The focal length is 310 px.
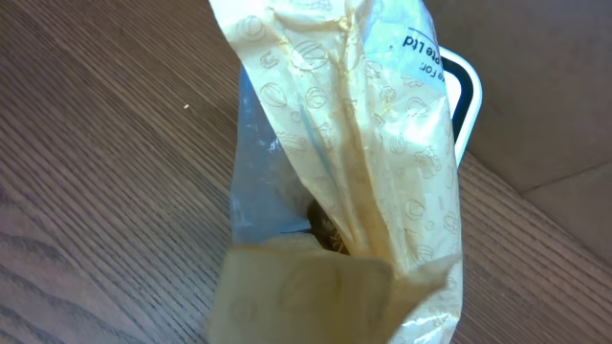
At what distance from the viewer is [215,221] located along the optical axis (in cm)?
20.6

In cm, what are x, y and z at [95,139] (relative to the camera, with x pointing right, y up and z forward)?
(-14.3, 2.1, 21.1)

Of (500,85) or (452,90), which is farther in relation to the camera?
(500,85)

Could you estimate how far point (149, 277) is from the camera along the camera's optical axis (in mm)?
188

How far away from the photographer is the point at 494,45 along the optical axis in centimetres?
19.1

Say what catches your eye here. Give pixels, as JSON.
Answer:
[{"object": "crinkled cream-yellow plastic packet", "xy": [382, 162]}]

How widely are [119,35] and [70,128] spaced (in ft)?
0.278

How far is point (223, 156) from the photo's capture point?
8.75 inches

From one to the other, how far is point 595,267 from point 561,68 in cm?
17.0

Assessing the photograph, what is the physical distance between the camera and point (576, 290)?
23.1 centimetres

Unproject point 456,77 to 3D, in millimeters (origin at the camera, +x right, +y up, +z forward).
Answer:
(84, 51, 168)

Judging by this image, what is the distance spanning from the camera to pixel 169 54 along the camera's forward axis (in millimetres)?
244

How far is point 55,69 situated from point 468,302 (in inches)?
13.36

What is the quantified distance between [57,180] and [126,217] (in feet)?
0.169

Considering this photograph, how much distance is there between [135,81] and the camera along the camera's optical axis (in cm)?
23.1

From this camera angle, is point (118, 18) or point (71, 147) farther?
point (118, 18)

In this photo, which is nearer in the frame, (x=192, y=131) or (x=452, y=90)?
(x=452, y=90)

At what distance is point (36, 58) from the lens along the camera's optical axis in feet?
0.737
